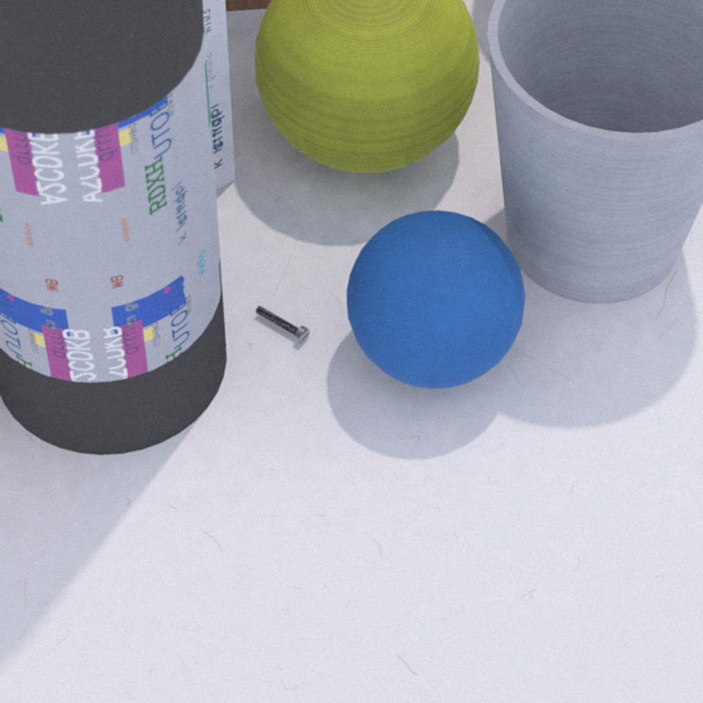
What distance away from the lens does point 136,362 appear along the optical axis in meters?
0.605

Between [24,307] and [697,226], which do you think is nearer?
[24,307]

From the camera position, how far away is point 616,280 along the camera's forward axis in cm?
66.6

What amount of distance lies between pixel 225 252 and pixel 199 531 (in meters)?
0.111

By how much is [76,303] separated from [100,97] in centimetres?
8.3

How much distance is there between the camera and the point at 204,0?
24.93 inches

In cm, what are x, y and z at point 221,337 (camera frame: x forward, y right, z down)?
(64.2, -4.1, -0.5)

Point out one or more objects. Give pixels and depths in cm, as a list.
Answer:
- bolt (285, 325): 66.7 cm

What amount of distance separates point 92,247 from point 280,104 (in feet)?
0.454

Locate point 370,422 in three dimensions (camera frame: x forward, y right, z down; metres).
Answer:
(0.649, 0.006, 0.023)

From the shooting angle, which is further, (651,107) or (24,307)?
(651,107)

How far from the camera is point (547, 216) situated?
0.644 m

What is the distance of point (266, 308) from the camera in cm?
67.6

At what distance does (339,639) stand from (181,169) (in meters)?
0.150

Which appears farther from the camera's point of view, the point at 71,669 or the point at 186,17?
the point at 71,669

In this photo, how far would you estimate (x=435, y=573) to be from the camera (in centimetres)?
61.7

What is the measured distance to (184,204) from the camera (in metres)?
0.567

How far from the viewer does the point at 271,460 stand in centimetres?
64.1
